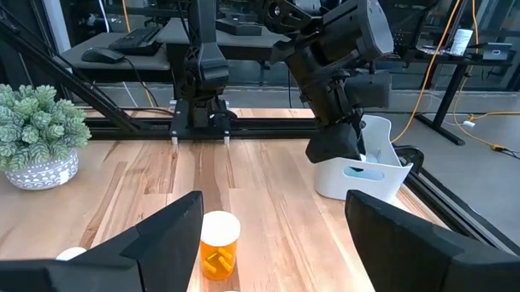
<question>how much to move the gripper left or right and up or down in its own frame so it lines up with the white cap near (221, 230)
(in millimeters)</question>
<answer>left: 45 and down: 122</answer>
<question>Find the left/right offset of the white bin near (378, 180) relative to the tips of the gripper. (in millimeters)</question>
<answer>right: 175</answer>
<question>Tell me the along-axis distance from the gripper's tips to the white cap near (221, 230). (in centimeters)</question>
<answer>14.8</answer>
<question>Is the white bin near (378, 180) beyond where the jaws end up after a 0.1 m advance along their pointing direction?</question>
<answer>yes</answer>
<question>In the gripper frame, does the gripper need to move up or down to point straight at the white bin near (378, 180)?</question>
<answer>down</answer>
